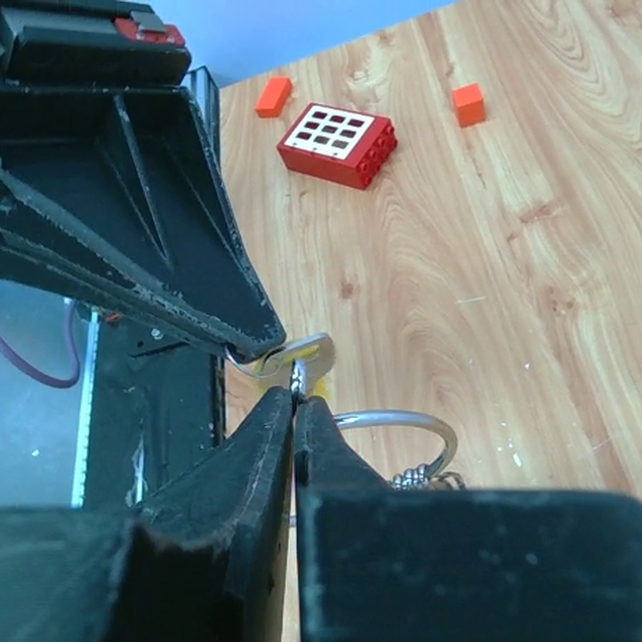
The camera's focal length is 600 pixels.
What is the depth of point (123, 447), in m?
0.501
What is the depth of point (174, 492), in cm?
8.7
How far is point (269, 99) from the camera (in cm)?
66.3
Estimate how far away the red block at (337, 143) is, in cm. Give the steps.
Physical size ~ 10.4 cm
Edges: (289, 130), (388, 157)
Apparent size = sqrt((388 - 289)**2 + (157 - 130)**2) = 103 px
Distance = focal length * physical size / apparent size = 600 * 10.4 / 103 = 60.6 cm
